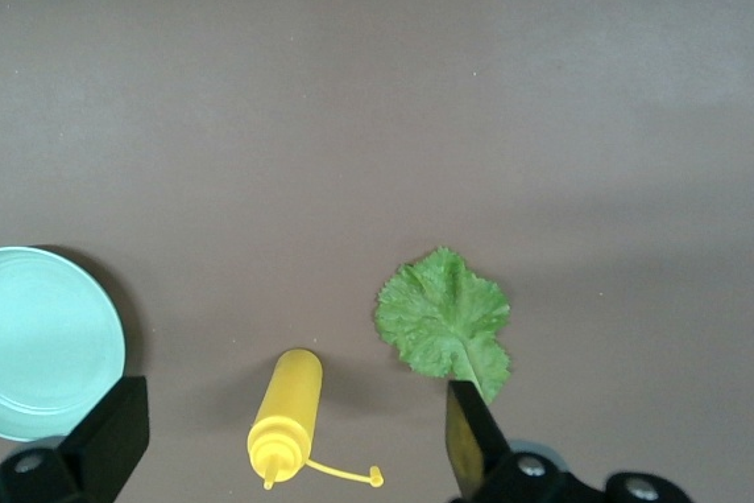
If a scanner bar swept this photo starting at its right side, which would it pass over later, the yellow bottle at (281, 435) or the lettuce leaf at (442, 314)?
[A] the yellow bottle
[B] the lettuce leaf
[A] the yellow bottle
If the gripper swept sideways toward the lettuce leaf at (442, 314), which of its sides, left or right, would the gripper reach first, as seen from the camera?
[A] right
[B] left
[B] left
